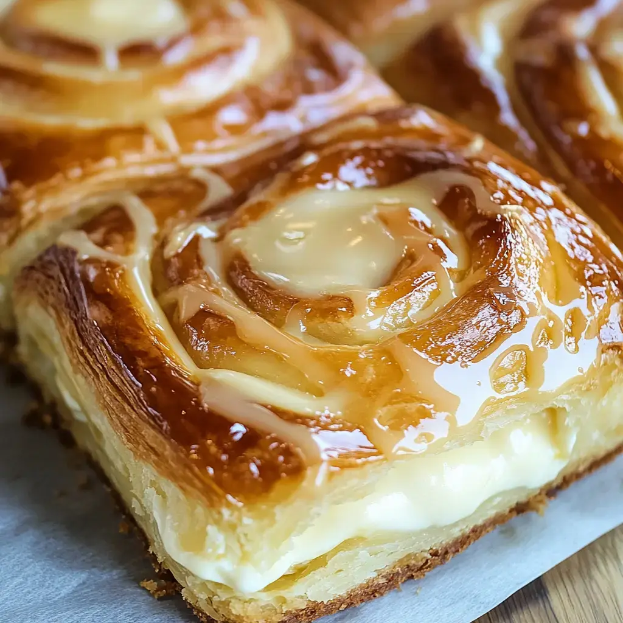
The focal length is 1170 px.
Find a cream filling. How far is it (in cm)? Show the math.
Pixel: (387, 504)
Endpoints: (191, 570), (574, 439)
Span in the image = √((574 − 191)² + (570 − 439)²) = 405 px
True span ≈ 6.7 cm
Depth = focal length × true span ÷ span in the image = 1170 × 6.7 ÷ 405 = 19.4 cm
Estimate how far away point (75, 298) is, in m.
0.20
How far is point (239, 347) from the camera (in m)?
0.19
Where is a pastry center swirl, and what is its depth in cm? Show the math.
Pixel: (327, 241)
Endpoints: (232, 246), (407, 219)
Span in the image = √((407 − 232)² + (246 − 219)²) = 177 px
True span ≈ 3.1 cm
Depth = focal length × true span ÷ span in the image = 1170 × 3.1 ÷ 177 = 20.5 cm
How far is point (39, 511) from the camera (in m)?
0.21
